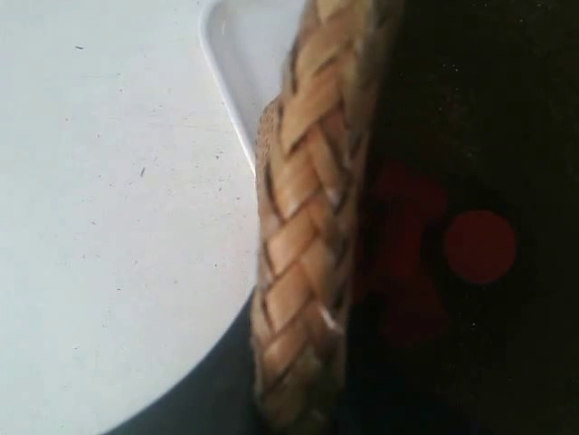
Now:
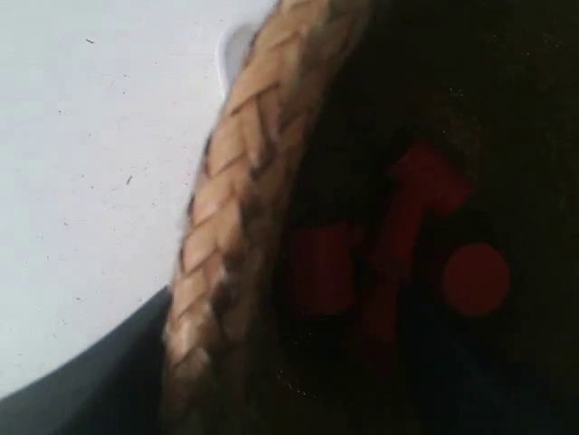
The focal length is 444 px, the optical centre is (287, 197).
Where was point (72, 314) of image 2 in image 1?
[117, 305]
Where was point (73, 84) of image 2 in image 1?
[72, 91]
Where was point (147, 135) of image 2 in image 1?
[150, 126]
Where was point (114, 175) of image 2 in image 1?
[128, 169]
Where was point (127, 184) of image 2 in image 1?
[141, 176]
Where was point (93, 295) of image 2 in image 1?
[132, 284]
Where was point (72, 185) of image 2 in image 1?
[92, 186]
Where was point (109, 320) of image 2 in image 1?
[151, 304]
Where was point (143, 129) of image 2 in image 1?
[145, 121]
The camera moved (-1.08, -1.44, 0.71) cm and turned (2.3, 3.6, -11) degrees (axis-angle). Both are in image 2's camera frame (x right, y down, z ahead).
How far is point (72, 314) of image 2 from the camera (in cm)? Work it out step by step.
In image 1: (117, 305)
Lens distortion: small
Without the rotation = (117, 305) rotated by (-2.3, -3.6, 11) degrees = (62, 289)
Parallax in y = 289 - 314 = -25 px
Pixels from centre = 289 - 197 = 92 px
Depth = (focal length * move down - pixels from centre * move ahead) / parallax = (444 * (-1.44) - 92 * 0.71) / (-25) = (-639.36 - 65.32) / (-25) = -704.68 / (-25) = 28.2 cm
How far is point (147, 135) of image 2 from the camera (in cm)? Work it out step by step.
In image 1: (150, 126)
Lens distortion: small
Without the rotation = (150, 126) rotated by (-2.3, -3.6, 11) degrees = (135, 115)
Parallax in y = 115 - 135 = -20 px
Pixels from centre = 115 - 197 = -82 px
Depth = (focal length * move down - pixels from centre * move ahead) / parallax = (444 * (-1.44) - (-82) * 0.71) / (-20) = (-639.36 - (-58.22)) / (-20) = -581.14 / (-20) = 29.1 cm
